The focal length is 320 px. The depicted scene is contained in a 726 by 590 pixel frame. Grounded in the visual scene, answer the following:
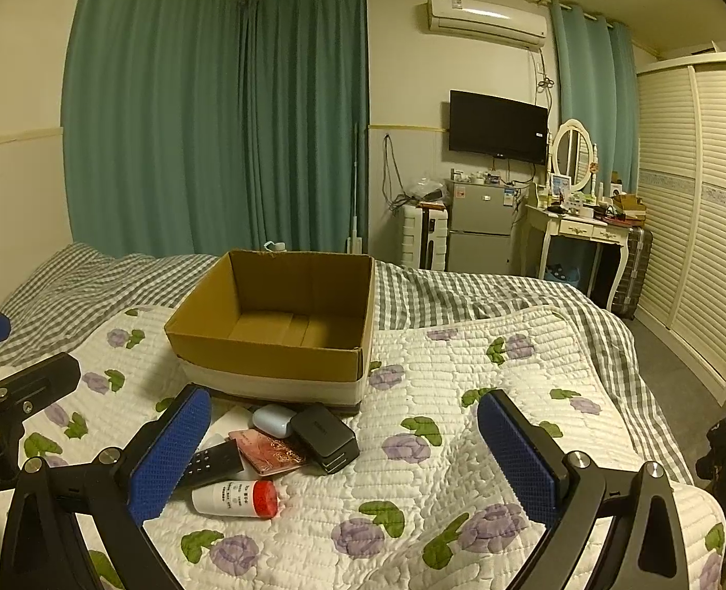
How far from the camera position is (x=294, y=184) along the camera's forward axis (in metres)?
2.269

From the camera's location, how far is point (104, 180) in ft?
3.029

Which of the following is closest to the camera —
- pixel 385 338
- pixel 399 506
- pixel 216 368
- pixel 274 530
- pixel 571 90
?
pixel 274 530

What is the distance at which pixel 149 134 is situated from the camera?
1.119 metres

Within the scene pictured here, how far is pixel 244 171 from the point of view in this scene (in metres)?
2.194

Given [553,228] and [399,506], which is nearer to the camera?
[399,506]

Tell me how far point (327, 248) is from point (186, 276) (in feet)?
6.123

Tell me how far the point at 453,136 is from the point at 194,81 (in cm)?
169.7

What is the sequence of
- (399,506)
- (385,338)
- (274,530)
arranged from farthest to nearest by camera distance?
(385,338) → (399,506) → (274,530)

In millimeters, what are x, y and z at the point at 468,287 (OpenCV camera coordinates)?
(212, -15, 620)

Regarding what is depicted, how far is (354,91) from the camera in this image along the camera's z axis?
1.969 meters

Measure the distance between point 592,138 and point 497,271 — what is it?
1341 mm

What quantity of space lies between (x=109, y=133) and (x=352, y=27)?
184.7cm

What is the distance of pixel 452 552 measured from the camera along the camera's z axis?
0.148 metres

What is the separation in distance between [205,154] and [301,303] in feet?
5.481

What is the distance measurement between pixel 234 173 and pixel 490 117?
1853 mm

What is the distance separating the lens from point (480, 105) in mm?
1801

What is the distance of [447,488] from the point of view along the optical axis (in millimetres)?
241

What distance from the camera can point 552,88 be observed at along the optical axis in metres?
1.709

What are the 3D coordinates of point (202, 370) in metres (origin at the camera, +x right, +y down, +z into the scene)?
(-0.179, 0.085, 0.320)

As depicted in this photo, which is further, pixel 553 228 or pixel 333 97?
pixel 333 97

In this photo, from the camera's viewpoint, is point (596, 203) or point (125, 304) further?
point (596, 203)

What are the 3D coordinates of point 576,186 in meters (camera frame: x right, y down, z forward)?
(1.568, -0.786, 1.856)
